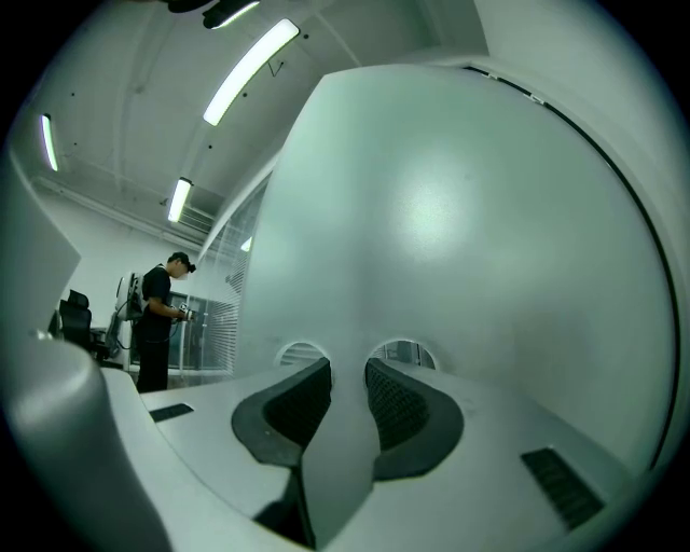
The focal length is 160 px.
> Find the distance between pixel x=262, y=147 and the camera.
1.97 meters.
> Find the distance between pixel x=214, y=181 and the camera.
2.34 meters.
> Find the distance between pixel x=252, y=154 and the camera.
2.06 meters.
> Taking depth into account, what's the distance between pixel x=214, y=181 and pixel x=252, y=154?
1.07 meters.
